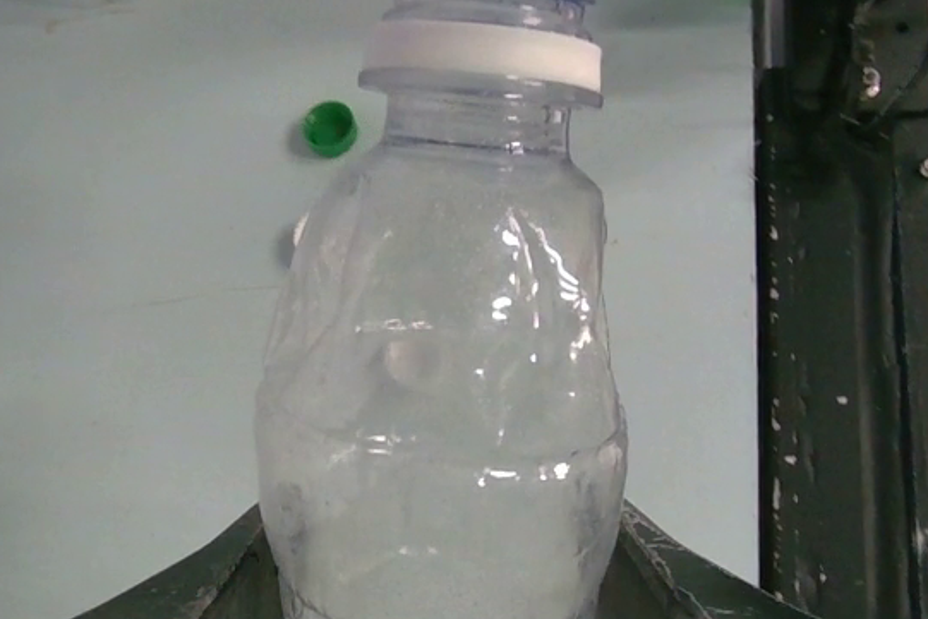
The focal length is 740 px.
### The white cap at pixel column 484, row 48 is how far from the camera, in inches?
About 3.3 in

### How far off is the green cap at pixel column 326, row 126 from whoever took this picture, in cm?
About 41.9 cm

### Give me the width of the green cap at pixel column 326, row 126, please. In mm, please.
About 32 mm

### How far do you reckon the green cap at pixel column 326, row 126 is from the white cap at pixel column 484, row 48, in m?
About 0.364 m

